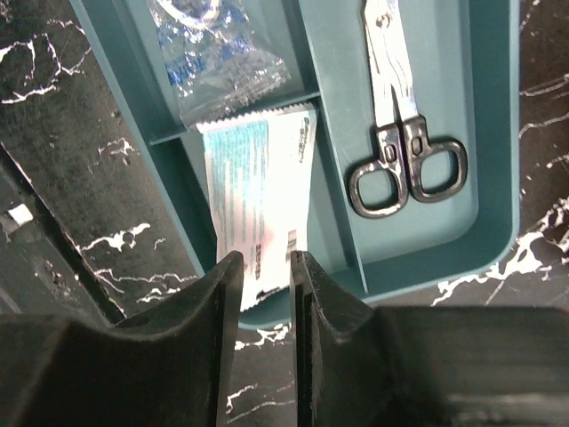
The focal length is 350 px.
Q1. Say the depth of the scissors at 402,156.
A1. 172 millimetres

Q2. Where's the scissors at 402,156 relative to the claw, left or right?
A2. right

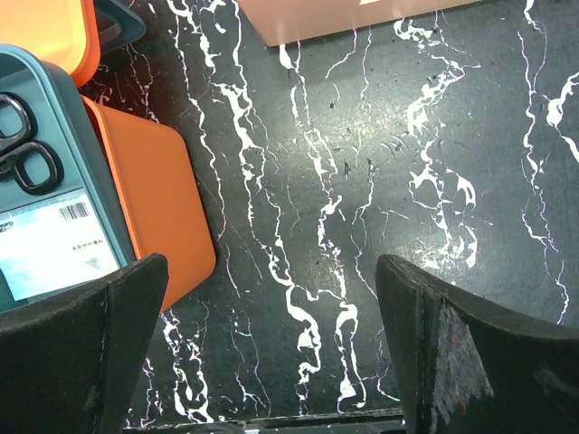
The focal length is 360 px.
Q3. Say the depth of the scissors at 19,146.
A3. 217 millimetres

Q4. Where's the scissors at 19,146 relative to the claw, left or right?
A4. left

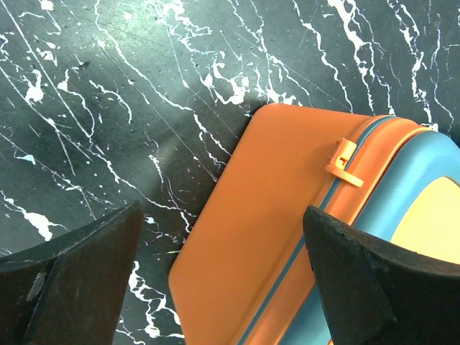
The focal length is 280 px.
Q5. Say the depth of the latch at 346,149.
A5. 148 millimetres

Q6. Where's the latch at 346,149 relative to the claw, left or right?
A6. right

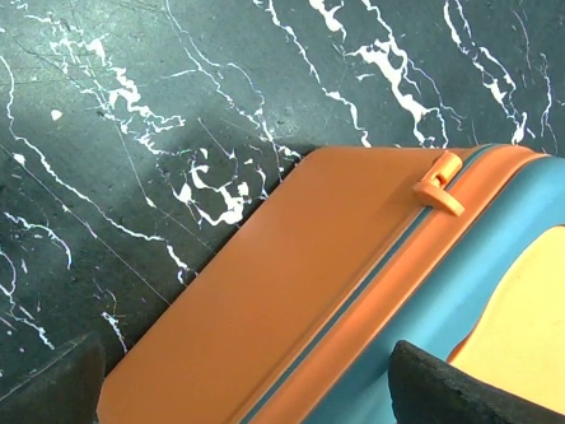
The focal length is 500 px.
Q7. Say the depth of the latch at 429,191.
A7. 170 millimetres

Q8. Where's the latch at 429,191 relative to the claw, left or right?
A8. right

